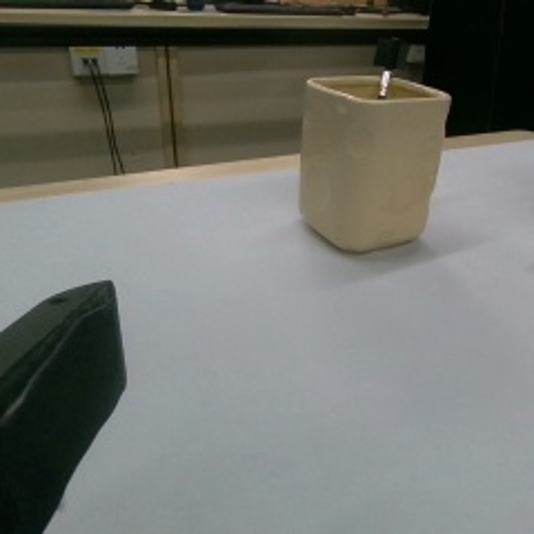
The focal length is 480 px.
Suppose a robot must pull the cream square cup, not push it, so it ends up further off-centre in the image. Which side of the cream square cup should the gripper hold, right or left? right
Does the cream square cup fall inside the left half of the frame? no
